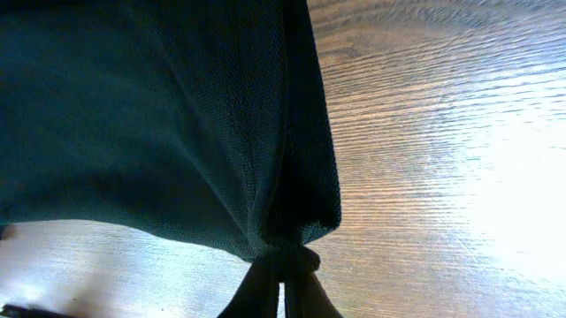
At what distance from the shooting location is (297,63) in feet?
0.37

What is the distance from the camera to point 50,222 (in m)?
0.30

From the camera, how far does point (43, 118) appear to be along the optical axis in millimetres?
196

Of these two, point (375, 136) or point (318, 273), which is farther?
point (318, 273)

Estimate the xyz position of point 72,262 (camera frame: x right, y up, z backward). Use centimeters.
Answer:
(-24.8, -12.5, -33.9)

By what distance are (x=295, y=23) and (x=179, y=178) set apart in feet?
0.40

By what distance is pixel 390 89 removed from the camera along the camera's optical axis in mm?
119

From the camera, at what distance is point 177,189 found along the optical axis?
0.617 feet

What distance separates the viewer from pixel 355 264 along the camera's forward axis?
183mm

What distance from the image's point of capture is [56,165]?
0.722ft

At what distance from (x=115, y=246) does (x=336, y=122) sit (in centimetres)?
25.7

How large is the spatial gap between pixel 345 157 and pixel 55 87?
0.18m

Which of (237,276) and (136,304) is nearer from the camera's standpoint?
(237,276)

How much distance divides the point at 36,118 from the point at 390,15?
232 mm

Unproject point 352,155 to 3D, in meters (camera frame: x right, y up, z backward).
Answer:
(0.035, 0.001, -0.142)

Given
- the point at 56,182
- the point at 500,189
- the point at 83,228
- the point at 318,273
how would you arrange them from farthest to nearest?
the point at 83,228, the point at 56,182, the point at 318,273, the point at 500,189

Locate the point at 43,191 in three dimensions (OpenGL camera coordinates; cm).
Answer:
(-19.9, -2.8, -23.8)

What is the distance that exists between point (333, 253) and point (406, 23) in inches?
5.39

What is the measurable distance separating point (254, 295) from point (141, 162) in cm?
15.6

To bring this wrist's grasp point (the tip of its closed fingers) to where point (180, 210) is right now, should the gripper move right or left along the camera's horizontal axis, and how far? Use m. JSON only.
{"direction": "left", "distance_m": 0.067}

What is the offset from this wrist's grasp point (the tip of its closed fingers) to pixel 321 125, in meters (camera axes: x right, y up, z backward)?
(0.017, 0.048, -0.021)

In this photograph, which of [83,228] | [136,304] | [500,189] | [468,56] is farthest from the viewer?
[136,304]

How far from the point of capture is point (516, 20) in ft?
0.31

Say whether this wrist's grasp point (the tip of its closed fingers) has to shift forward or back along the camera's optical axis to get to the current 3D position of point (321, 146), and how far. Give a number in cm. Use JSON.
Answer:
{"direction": "forward", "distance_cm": 2.1}

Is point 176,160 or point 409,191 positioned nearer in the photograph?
point 409,191

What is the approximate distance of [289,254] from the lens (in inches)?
3.33

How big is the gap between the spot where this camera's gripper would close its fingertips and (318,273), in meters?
0.12
